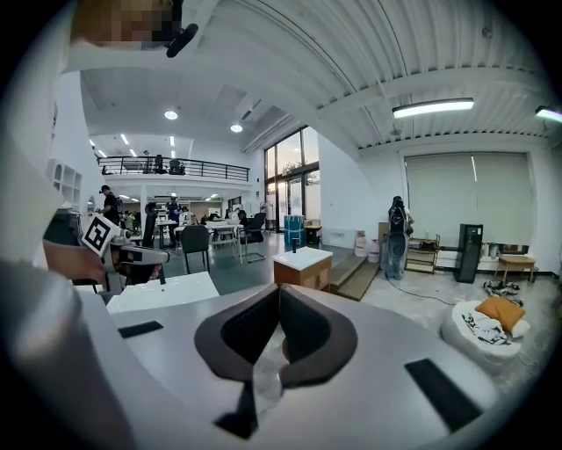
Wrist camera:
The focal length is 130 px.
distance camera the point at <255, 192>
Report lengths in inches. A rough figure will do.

approx. 273 in

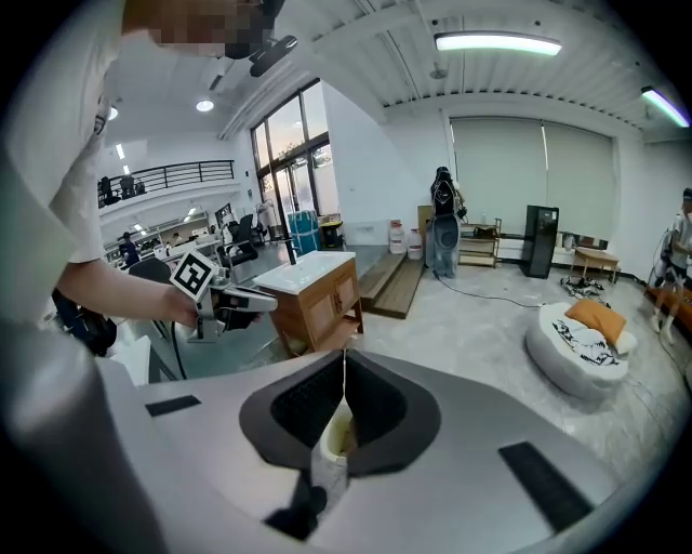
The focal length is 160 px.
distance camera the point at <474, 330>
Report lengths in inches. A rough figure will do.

approx. 48 in

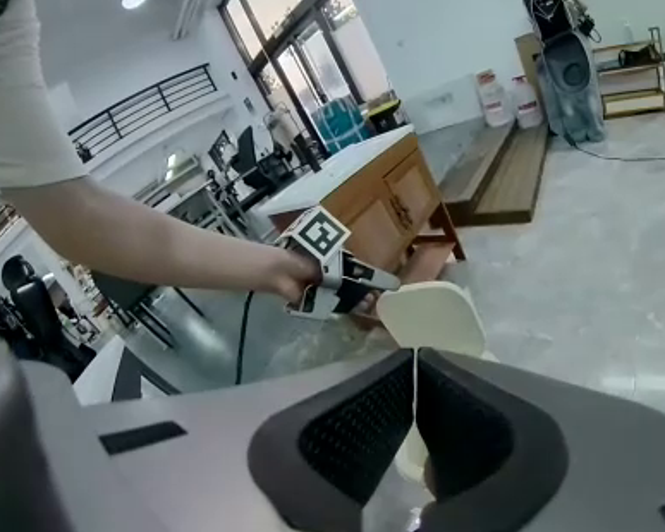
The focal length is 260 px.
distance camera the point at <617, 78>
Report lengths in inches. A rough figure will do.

approx. 41 in

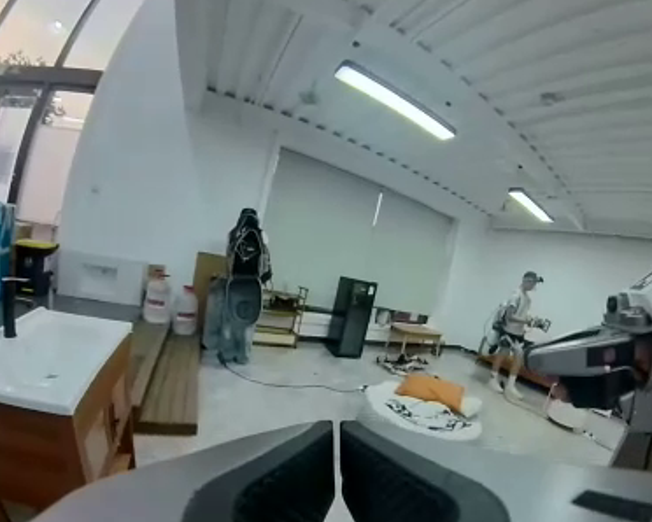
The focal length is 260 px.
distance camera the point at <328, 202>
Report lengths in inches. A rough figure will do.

approx. 146 in

